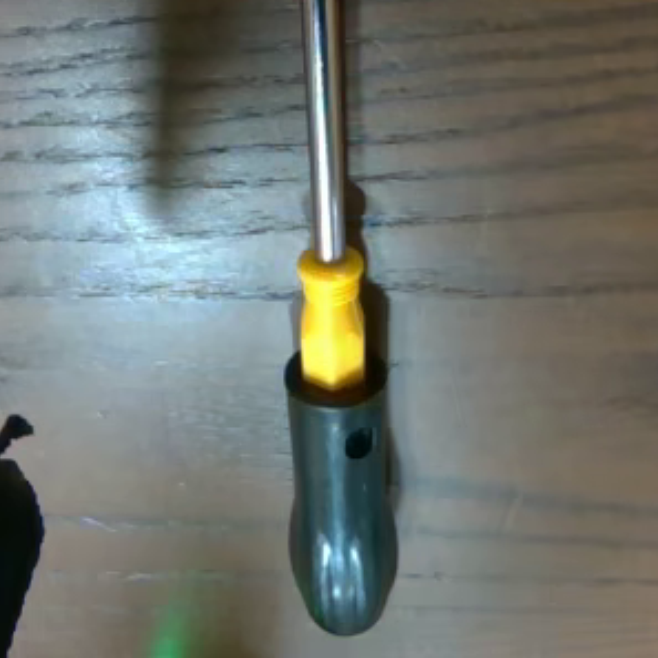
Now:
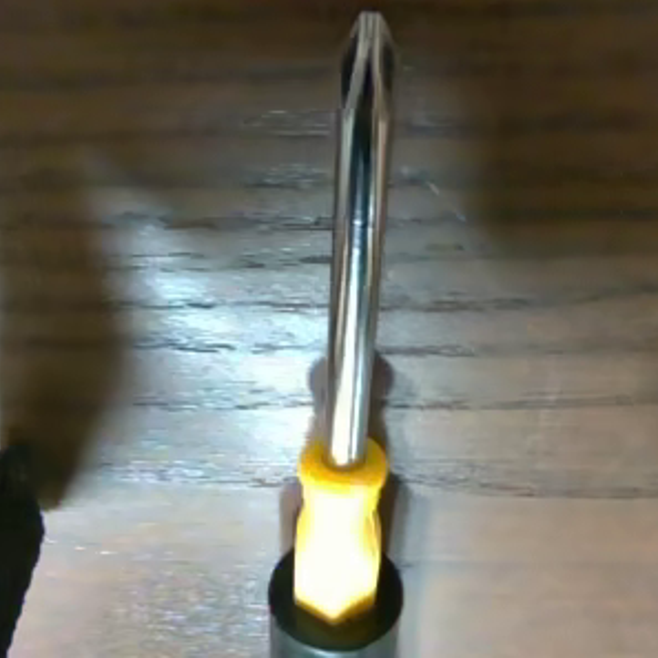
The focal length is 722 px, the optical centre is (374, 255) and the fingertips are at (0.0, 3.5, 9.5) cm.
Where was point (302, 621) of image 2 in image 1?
[309, 389]
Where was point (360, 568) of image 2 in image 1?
[349, 344]
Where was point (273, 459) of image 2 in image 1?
[282, 275]
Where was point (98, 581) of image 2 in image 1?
[156, 388]
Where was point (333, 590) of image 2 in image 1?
[330, 361]
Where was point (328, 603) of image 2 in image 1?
[327, 372]
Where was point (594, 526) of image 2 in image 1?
[536, 321]
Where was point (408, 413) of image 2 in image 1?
[380, 229]
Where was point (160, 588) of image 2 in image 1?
[203, 392]
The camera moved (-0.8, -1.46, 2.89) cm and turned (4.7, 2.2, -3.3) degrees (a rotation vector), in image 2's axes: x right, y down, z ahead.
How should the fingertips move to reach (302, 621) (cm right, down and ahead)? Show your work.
In image 1: (309, 389)
Lens distortion: small
Corrected for the turn = (309, 389) rotated by (-4.7, -2.2, 3.3) degrees = (270, 447)
Disparity in y = 447 - 621 = -174 px
Pixels from centre = 447 - 255 = 192 px
Depth = (focal length * move down - pixels from centre * move ahead) / disparity = (722 * (-1.46) - 192 * 2.89) / (-174) = (-1054.12 - 554.88) / (-174) = -1609 / (-174) = 9.2 cm
Right of the camera = (x - centre x) * depth / focal length = (302 - 374) * 9.2 / 722 = -0.9 cm
Down from the camera = (y - centre y) * depth / focal length = (621 - 255) * 9.2 / 722 = 4.7 cm
From the fingertips = (right, down, depth) - fingertips = (-0.9, 4.7, 9.2) - (0.0, 3.5, 9.5) = (-0.9, 1.2, -0.3) cm
Would the fingertips close on that exact spot? yes
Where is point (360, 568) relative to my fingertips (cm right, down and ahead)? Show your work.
In image 1: (349, 344)
Lens distortion: small
Corrected for the turn = (349, 344) rotated by (-4.7, -2.2, 3.3) degrees = (314, 403)
Disparity in y = 403 - 568 = -165 px
Pixels from centre = 403 - 255 = 148 px
Depth = (focal length * move down - pixels from centre * move ahead) / disparity = (722 * (-1.46) - 148 * 2.89) / (-165) = (-1054.12 - 427.72) / (-165) = -1481.84 / (-165) = 9.0 cm
Right of the camera = (x - centre x) * depth / focal length = (360 - 374) * 9.0 / 722 = -0.2 cm
Down from the camera = (y - centre y) * depth / focal length = (568 - 255) * 9.0 / 722 = 3.9 cm
From the fingertips = (right, down, depth) - fingertips = (-0.2, 3.9, 9.0) - (0.0, 3.5, 9.5) = (-0.2, 0.4, -0.5) cm
Would the fingertips close on that exact spot? yes
